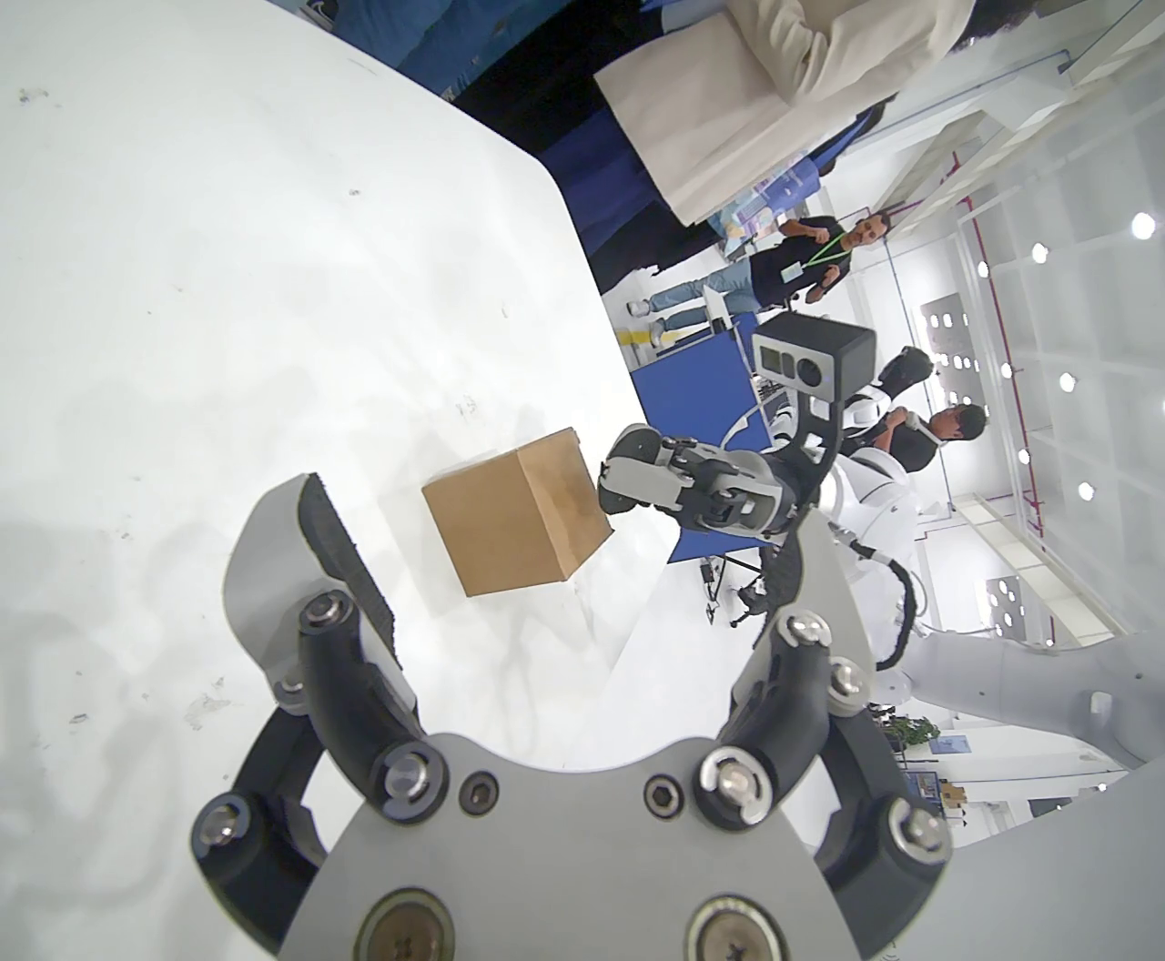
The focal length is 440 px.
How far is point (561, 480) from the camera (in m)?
0.274
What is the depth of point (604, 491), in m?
0.273
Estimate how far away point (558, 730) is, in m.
0.337
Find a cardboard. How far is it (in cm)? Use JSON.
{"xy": [520, 519], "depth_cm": 25.8}
